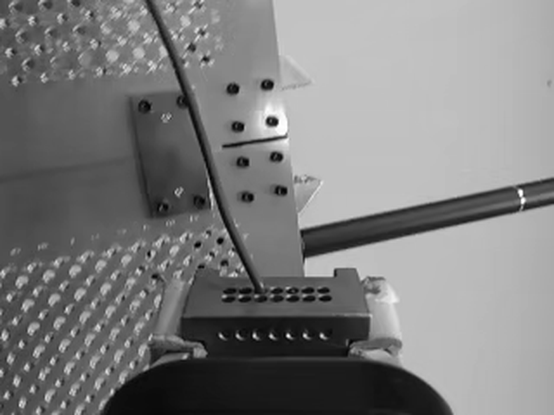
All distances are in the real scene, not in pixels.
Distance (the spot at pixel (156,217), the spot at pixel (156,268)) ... 1.8 inches
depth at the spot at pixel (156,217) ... 17.0 inches
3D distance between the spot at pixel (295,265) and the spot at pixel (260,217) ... 2.2 inches
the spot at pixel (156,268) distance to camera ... 17.3 inches
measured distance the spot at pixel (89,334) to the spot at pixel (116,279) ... 2.0 inches
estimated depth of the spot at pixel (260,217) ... 17.9 inches
